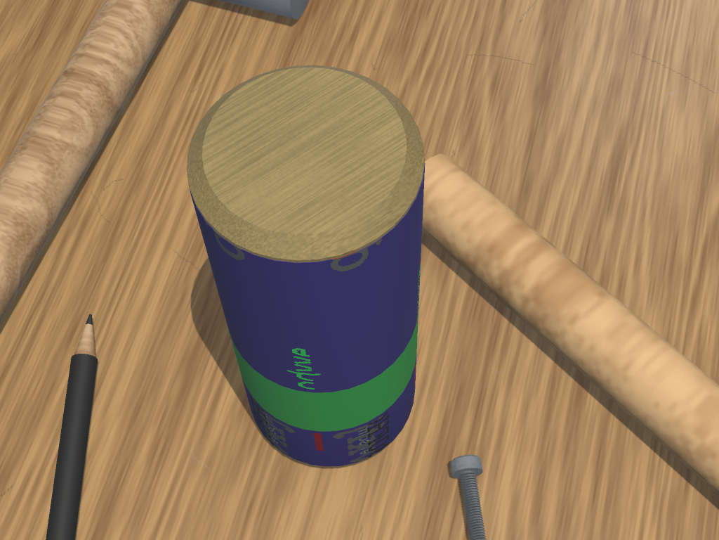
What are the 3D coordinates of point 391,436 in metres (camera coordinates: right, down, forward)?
(0.010, 0.051, 0.344)

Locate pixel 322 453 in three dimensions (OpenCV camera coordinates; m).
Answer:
(-0.011, 0.055, 0.335)

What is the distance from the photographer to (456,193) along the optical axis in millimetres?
369

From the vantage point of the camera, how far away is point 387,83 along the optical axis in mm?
425

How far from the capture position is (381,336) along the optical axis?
0.280 metres

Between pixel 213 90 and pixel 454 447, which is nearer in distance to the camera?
pixel 454 447

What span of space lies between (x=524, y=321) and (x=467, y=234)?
3.4 centimetres

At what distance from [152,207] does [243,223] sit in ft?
0.559

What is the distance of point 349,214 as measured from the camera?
237mm

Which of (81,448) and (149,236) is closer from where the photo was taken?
(81,448)

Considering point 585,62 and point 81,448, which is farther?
point 585,62

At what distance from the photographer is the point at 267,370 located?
29.3cm

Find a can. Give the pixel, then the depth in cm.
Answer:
(316, 254), 23.6 cm

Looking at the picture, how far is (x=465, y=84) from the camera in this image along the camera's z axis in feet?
1.392

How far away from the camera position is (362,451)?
0.339 m

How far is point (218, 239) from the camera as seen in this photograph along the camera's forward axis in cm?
24.4

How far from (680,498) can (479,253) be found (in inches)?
3.85

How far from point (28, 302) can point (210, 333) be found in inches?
2.53
